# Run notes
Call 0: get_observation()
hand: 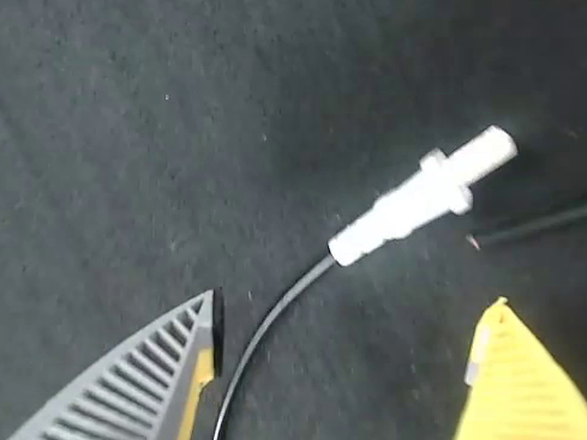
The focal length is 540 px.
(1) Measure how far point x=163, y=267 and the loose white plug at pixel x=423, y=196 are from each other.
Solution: Approximately 7.6 centimetres
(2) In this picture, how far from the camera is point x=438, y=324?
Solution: Approximately 15.3 centimetres
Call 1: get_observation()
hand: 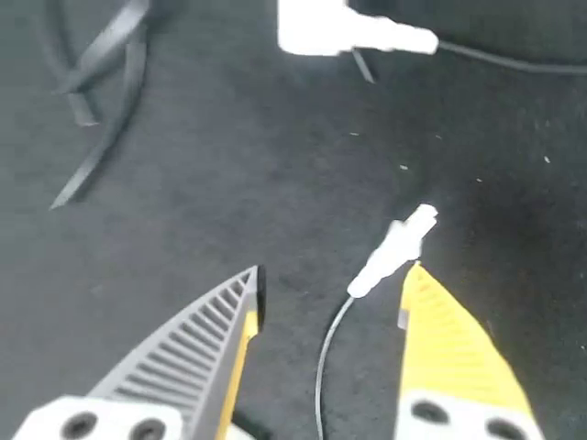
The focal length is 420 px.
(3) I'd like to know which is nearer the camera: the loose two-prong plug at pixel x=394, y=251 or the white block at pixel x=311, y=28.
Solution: The white block
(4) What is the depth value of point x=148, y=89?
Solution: Approximately 19.8 centimetres
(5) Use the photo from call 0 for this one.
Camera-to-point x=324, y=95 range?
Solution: Approximately 14.6 centimetres
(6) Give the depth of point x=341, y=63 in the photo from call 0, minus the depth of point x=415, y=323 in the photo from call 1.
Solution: 4.2 centimetres
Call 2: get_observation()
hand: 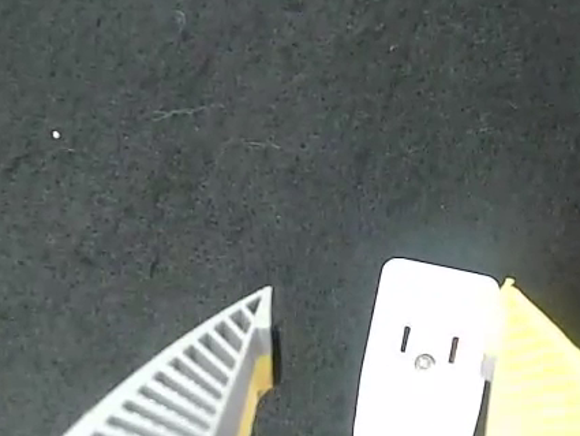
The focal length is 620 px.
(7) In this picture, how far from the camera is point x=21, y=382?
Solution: Approximately 17.6 centimetres
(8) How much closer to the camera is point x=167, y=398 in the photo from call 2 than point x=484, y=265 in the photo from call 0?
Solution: 5.3 centimetres
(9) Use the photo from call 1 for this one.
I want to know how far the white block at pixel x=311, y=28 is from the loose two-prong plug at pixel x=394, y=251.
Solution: Approximately 10.4 centimetres
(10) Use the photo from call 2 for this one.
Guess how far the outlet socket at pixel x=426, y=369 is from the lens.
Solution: Approximately 13.8 centimetres
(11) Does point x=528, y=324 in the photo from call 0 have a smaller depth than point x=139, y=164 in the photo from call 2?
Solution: Yes
